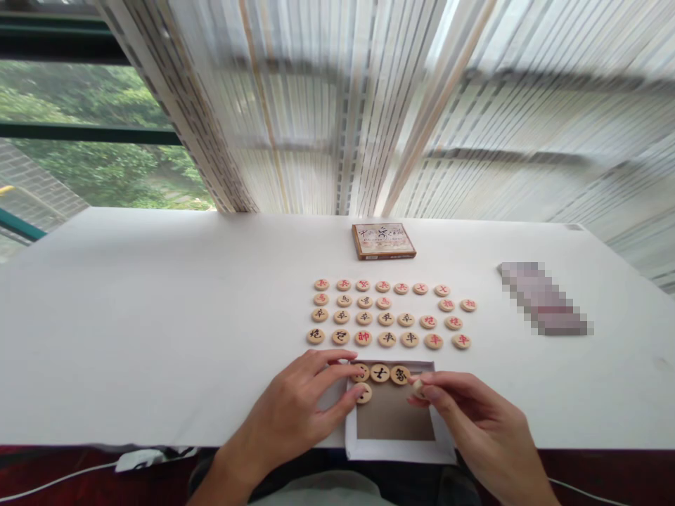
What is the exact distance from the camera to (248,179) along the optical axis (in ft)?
1.607

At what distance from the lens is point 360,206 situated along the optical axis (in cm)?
52.4

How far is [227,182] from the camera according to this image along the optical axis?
0.458m

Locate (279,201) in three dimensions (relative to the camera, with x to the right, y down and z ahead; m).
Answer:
(-0.144, -0.171, 0.554)

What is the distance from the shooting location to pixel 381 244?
0.445 meters

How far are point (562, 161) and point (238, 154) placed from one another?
659 mm

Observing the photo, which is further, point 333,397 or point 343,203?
point 343,203

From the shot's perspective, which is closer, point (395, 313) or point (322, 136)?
point (395, 313)

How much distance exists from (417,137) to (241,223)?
45.5 centimetres

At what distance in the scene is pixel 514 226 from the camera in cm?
57.6

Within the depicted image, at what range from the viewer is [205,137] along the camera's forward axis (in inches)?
14.14

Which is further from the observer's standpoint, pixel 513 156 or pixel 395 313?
pixel 513 156

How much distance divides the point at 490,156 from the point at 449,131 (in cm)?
12.1

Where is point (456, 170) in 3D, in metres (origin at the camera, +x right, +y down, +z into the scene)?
(0.260, -0.240, 0.469)

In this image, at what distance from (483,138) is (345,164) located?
10.47 inches

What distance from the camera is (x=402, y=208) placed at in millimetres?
561

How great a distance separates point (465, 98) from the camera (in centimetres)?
33.0

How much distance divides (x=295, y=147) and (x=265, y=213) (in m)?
0.230

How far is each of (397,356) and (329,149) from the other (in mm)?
480

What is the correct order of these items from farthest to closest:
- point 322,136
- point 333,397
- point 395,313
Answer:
point 322,136
point 395,313
point 333,397

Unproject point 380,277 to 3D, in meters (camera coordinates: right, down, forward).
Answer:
(0.080, 0.060, 0.406)

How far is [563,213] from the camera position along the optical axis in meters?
0.561

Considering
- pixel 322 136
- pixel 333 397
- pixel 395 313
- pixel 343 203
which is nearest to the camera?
pixel 333 397
